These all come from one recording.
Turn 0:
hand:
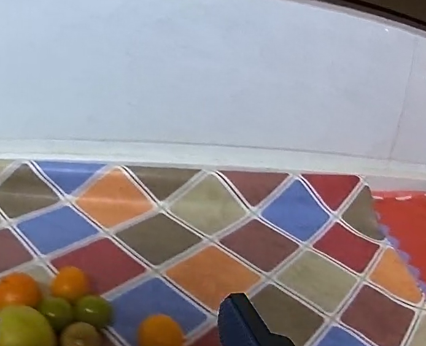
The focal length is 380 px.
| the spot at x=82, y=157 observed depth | 43.1 centimetres. |
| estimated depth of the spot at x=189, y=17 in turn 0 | 39.2 centimetres. |
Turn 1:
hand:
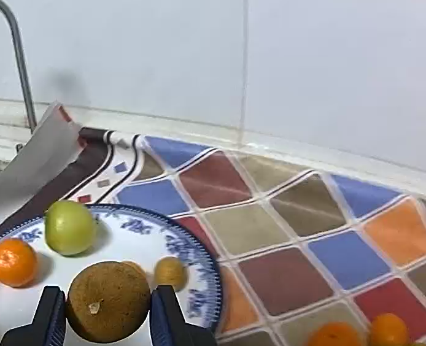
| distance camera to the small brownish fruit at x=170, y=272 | 28.8 centimetres. |
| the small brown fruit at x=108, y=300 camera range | 10.7 centimetres. |
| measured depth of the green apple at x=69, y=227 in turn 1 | 29.9 centimetres. |
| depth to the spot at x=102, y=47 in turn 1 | 43.1 centimetres. |
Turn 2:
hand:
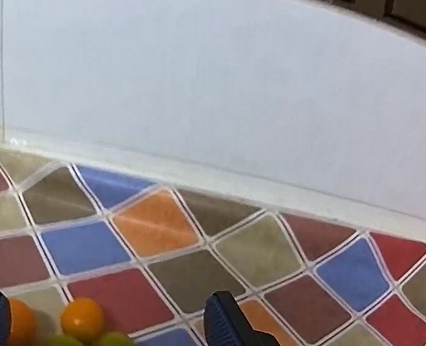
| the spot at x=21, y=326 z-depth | 20.5 centimetres. |
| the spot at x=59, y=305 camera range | 26.6 centimetres. |
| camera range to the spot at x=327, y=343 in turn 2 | 29.5 centimetres. |
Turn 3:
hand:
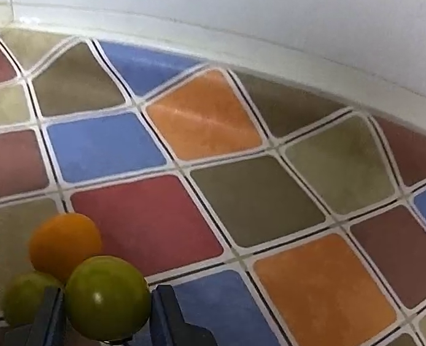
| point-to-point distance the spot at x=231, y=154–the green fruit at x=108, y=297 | 17.5 centimetres. |
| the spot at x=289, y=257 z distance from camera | 20.6 centimetres. |
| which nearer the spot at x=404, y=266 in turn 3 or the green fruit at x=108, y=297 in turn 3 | The green fruit at x=108, y=297 in turn 3. |
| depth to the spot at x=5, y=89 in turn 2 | 37.3 centimetres. |
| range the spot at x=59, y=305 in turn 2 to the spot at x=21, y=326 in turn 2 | 6.1 centimetres. |
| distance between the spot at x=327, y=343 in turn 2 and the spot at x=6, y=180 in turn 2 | 37.4 centimetres. |
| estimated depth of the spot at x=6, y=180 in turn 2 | 38.2 centimetres. |
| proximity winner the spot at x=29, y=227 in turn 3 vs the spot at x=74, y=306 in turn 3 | The spot at x=74, y=306 in turn 3. |
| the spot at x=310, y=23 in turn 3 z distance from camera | 26.6 centimetres. |
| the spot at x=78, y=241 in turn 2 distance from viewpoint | 33.9 centimetres. |
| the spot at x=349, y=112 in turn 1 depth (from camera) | 38.6 centimetres. |
